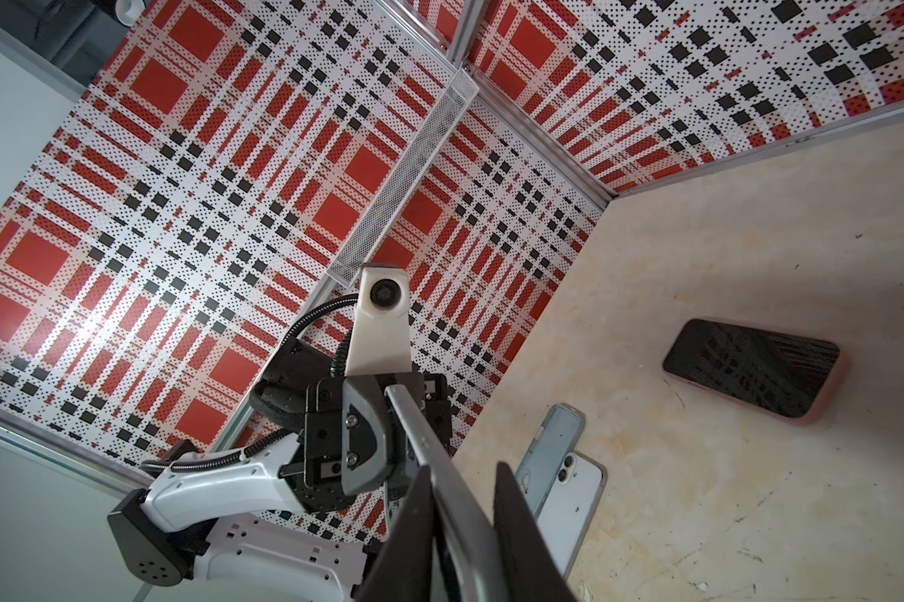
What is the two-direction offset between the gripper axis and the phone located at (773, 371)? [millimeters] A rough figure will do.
Right 285 millimeters; down 107 millimeters.
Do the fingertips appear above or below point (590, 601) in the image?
Above.
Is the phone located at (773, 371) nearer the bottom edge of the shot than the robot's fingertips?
No.
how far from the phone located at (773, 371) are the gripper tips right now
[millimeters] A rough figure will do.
353 millimeters.
